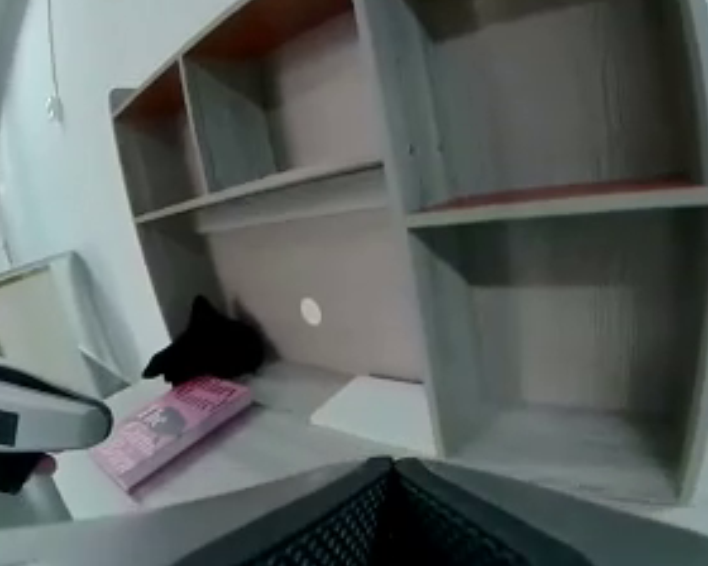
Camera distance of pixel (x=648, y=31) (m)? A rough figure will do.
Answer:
0.25 metres
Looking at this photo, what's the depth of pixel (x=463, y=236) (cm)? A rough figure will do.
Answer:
43 centimetres
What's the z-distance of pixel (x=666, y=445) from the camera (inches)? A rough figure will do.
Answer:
12 inches
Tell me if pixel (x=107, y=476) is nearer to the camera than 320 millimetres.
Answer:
no
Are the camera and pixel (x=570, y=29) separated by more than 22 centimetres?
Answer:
yes
